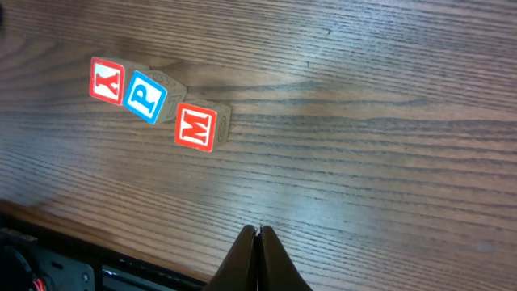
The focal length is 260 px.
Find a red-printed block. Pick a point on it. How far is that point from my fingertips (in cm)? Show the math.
Where the fingertips would meet: pixel (255, 240), depth ≈ 9.5 cm
Red-printed block: pixel (203, 115), depth ≈ 18.1 cm
Forward = object depth − fingertip depth = 18.1 − 9.5 = 8.6 cm
Right of the fingertips ≈ -3.6 cm
Down from the fingertips ≈ -5.4 cm
Straight-line distance = √(forward² + right² + down²) = √(8.6² + (-3.6)² + (-5.4)²) = 10.8 cm
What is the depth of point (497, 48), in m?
0.155
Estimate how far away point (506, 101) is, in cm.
16.1
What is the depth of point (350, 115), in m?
0.186
